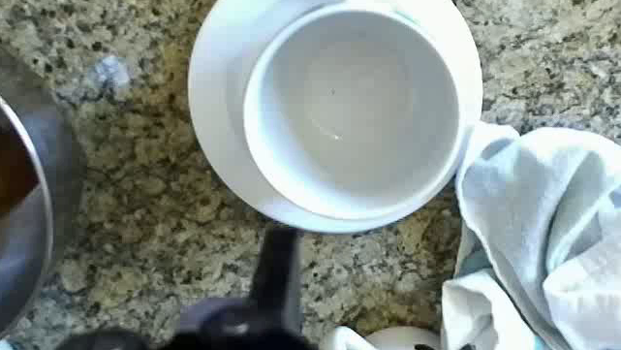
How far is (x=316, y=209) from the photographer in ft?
1.301

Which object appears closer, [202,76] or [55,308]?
[202,76]

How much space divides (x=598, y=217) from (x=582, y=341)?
0.284 feet

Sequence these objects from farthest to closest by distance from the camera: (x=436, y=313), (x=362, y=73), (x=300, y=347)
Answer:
(x=436, y=313)
(x=362, y=73)
(x=300, y=347)

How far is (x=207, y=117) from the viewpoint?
0.460 m

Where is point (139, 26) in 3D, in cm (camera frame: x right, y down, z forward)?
(-10.9, -9.5, 46.4)

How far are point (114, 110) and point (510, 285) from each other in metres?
0.289

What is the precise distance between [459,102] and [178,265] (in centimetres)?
24.9

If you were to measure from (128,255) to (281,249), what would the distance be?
0.396 meters

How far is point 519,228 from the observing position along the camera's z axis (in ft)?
1.476

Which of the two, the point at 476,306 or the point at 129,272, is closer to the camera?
the point at 476,306

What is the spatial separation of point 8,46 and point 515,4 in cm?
32.8

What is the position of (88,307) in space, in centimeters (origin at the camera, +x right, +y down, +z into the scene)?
(-16.2, 9.8, 53.4)

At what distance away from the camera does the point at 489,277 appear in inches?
18.66

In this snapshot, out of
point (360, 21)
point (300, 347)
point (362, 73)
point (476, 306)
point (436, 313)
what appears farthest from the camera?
point (436, 313)

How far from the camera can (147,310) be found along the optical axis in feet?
1.749

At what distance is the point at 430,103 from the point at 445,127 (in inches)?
1.10

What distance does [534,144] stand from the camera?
0.437 meters

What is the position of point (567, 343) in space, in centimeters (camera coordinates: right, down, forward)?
(17.8, 11.7, 48.1)

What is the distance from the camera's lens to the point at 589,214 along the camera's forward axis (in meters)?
0.436

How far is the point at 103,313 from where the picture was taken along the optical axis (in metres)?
0.536

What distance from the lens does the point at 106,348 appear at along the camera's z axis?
107 mm

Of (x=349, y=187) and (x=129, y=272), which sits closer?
(x=349, y=187)
